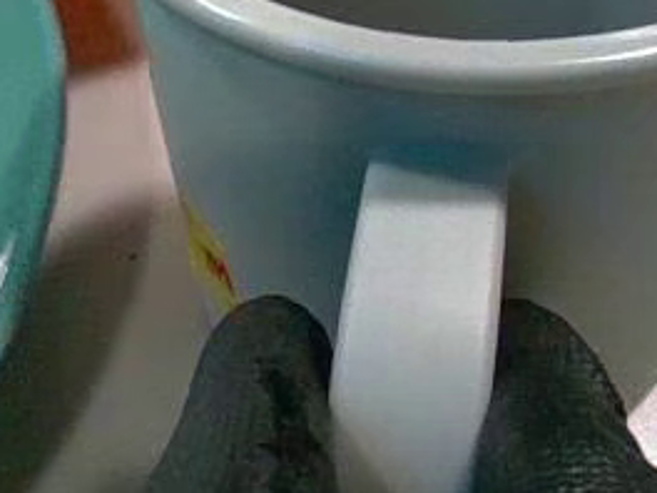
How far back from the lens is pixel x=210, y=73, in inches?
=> Approximately 3.7in
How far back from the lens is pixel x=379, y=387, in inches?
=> Approximately 2.9in
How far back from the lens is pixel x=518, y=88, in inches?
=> Approximately 3.1in
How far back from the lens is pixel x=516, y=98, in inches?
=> Approximately 3.1in
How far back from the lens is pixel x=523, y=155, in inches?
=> Approximately 3.4in
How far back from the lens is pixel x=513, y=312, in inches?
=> Approximately 3.3in
